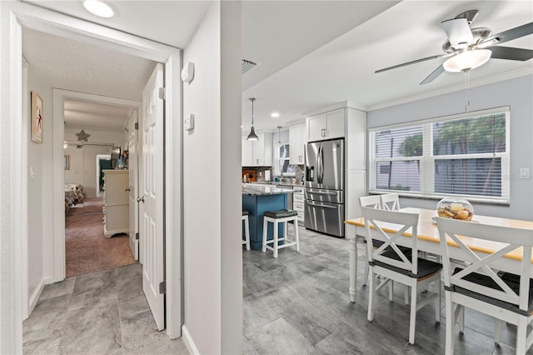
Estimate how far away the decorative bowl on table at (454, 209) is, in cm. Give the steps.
Opposite edges: (436, 205), (473, 211)
True size ≈ 31.2 cm
Apparent size = √((473 - 436)² + (211 - 205)²) = 37 px
Focal length ≈ 230 px
Distance from the camera = focal length × true size / apparent size = 230 × 31.2 / 37 = 193.9 cm
